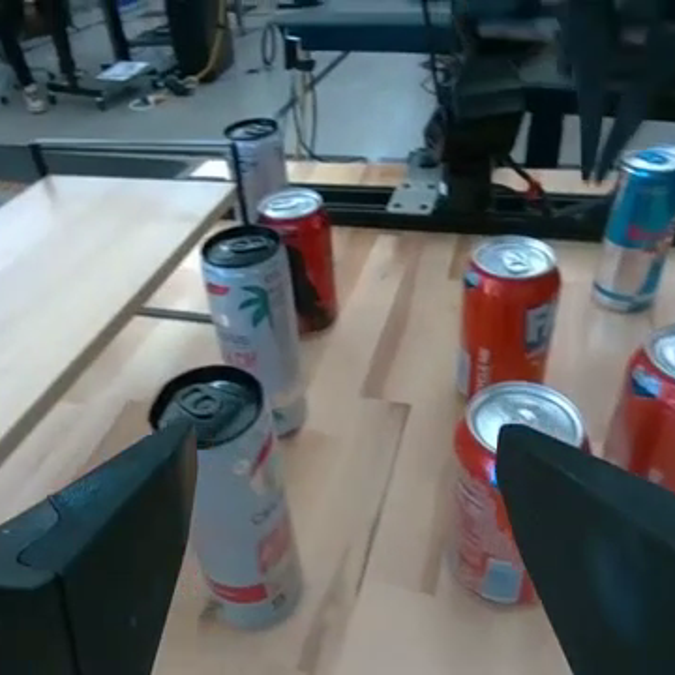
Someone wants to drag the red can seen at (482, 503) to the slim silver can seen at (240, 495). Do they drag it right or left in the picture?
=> left
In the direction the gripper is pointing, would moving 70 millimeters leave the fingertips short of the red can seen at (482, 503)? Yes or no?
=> yes
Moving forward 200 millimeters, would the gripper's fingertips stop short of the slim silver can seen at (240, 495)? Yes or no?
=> no
